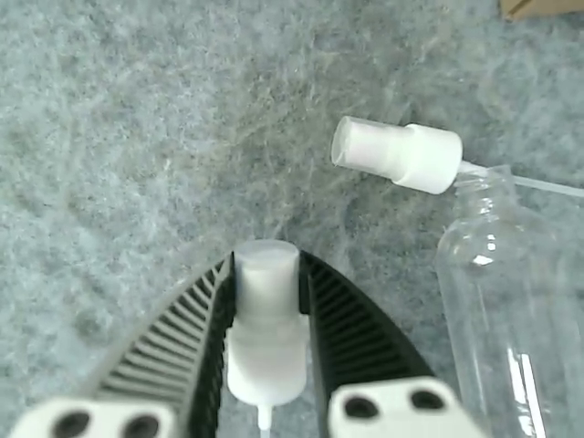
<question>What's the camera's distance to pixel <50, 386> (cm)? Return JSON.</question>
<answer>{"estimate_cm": 16.8}</answer>
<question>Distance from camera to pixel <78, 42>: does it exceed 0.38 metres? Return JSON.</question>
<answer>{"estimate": false}</answer>
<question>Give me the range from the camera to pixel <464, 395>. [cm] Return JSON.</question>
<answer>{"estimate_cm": 16.0}</answer>
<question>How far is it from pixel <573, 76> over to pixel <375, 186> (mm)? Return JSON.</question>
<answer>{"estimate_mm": 90}</answer>
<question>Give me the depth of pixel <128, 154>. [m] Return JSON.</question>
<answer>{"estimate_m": 0.169}</answer>
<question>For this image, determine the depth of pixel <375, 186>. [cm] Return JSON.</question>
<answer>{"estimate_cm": 16.5}</answer>
